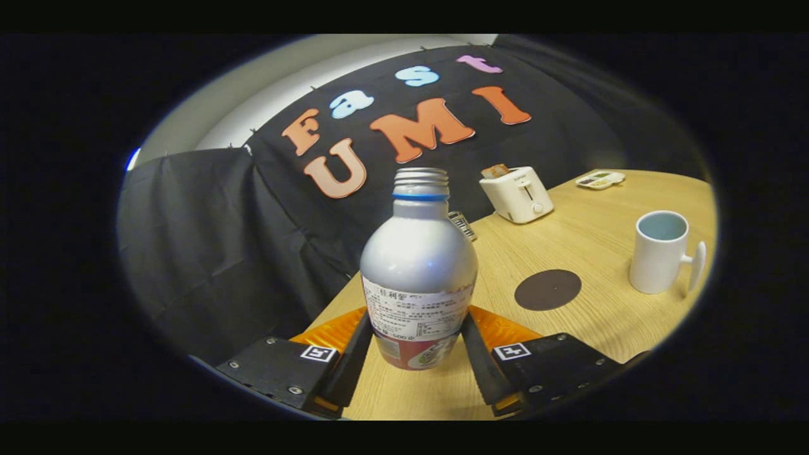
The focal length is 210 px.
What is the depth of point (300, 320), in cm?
95.0
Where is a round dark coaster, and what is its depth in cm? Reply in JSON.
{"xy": [548, 289], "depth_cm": 25.1}
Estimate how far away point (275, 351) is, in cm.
6.6
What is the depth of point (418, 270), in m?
0.09
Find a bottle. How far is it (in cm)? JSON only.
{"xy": [418, 277], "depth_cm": 9.2}
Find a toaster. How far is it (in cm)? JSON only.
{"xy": [519, 193], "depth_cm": 46.5}
